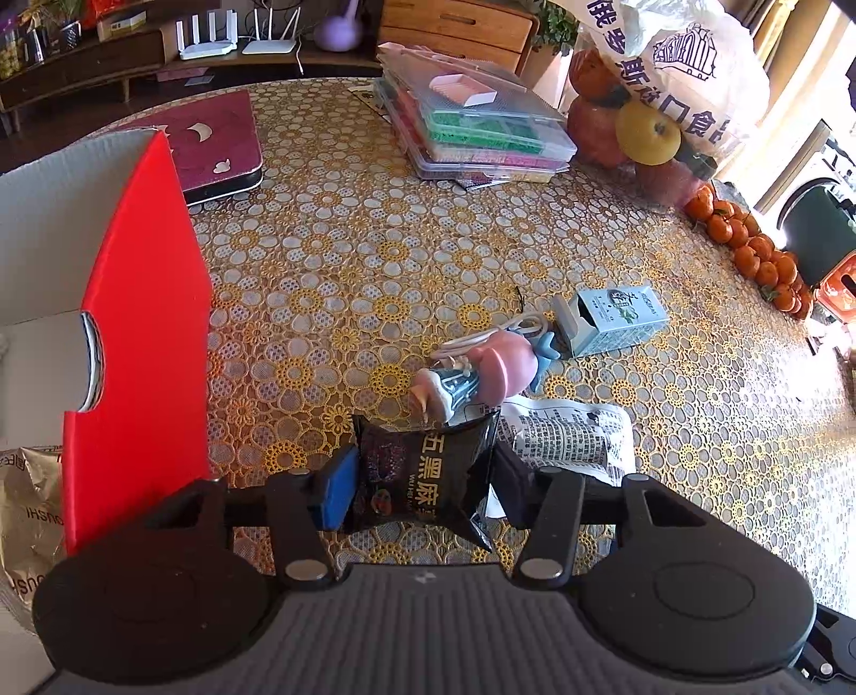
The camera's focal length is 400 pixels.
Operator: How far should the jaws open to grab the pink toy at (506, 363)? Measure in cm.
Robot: 2.9cm
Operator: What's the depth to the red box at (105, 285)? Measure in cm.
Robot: 8.2cm
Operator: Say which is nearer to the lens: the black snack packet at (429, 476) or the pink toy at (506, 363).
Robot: the black snack packet
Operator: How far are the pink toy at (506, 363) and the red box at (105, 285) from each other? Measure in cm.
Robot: 15.9cm
